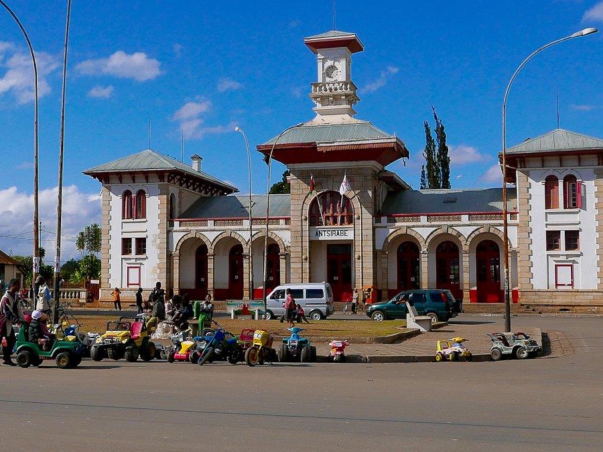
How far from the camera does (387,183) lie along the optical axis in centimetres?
5351

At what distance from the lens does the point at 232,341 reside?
56.0 ft

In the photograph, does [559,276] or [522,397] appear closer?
[522,397]

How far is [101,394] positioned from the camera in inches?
448

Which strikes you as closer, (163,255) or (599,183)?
(599,183)

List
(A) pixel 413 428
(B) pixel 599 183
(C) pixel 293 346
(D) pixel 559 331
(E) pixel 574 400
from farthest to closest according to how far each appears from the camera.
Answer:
(B) pixel 599 183
(D) pixel 559 331
(C) pixel 293 346
(E) pixel 574 400
(A) pixel 413 428

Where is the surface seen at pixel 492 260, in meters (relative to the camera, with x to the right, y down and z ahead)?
(12.11, 2.21, 47.51)

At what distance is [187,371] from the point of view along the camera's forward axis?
15.3 metres

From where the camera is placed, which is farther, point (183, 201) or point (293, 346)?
point (183, 201)

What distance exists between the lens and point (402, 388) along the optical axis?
12.6 meters

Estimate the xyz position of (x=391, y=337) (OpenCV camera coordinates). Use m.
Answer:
(2.68, 3.31, 22.31)

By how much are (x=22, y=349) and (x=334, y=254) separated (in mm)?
35442

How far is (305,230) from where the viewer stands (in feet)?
163

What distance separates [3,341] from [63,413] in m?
7.50

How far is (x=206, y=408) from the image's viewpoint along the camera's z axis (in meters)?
10.0

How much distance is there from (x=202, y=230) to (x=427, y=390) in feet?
135

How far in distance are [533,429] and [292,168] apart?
42.0m

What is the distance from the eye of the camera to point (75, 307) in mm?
52212

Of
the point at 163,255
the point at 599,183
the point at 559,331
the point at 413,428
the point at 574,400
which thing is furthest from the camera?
the point at 163,255

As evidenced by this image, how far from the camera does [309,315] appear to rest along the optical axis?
35.8 meters

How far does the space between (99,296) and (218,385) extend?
43.2 metres

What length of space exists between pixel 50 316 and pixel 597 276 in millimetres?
31495

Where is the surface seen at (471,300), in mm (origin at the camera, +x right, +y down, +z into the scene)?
(10593, 4638, 46671)
